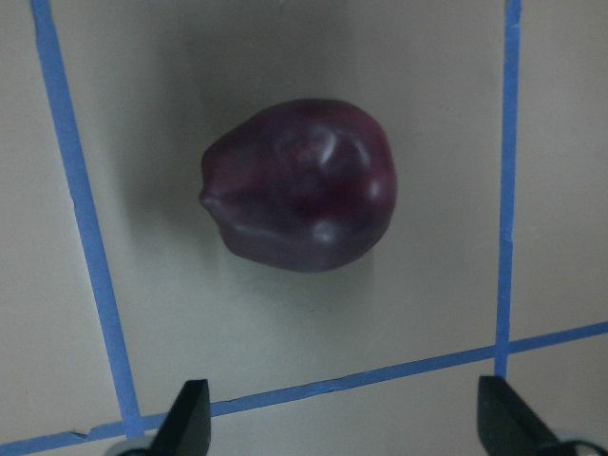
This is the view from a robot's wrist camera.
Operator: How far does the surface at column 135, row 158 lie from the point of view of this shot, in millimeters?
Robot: The depth is 221 mm.
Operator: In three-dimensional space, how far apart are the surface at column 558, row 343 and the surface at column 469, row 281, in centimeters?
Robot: Close to 9.3 cm.
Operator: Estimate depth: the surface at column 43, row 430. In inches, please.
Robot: 9.6 in from the camera.
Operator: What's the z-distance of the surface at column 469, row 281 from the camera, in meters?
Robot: Roughly 0.283 m.
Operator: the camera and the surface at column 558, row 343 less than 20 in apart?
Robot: yes
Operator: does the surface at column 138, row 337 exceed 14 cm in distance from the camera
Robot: yes
